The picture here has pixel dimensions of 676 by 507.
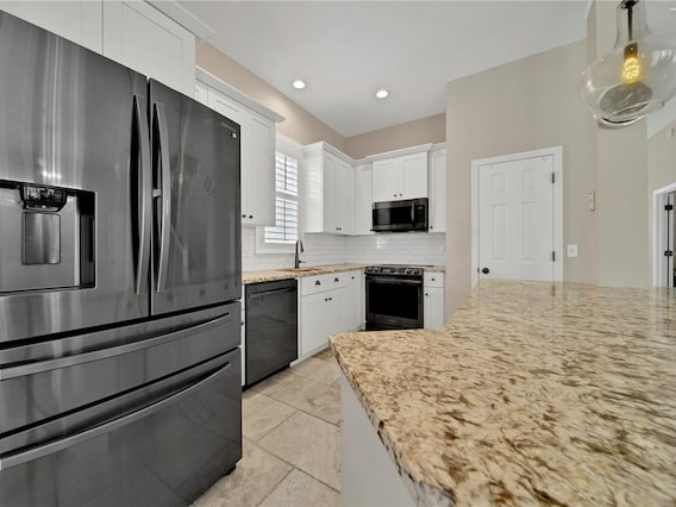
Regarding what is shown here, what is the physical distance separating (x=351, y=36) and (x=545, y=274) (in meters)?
2.86

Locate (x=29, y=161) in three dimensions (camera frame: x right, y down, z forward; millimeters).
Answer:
(-885, -264, 778)

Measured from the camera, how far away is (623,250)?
191 centimetres

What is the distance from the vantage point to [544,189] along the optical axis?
2.90 metres

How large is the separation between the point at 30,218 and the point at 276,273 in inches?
79.1

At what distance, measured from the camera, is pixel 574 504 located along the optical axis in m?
0.23

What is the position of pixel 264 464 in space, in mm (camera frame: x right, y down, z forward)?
(-398, 1132, 1525)

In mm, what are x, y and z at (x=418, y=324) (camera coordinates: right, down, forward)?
(947, 844, 3489)

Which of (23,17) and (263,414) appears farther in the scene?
(263,414)

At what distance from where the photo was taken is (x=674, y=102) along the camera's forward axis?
354 centimetres

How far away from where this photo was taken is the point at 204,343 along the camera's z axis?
1.25 m

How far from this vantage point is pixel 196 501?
128 centimetres

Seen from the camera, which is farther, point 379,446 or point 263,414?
point 263,414

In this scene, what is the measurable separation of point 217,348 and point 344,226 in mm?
3080

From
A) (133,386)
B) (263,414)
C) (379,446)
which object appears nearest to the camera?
(379,446)

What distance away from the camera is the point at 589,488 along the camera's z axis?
248 millimetres

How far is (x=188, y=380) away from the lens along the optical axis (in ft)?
3.90

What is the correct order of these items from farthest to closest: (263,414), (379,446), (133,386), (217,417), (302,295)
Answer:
(302,295) → (263,414) → (217,417) → (133,386) → (379,446)

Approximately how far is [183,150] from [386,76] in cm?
278

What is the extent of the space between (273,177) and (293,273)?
971 mm

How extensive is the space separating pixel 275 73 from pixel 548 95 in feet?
9.02

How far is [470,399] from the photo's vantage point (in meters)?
0.40

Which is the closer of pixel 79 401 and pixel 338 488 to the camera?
pixel 79 401
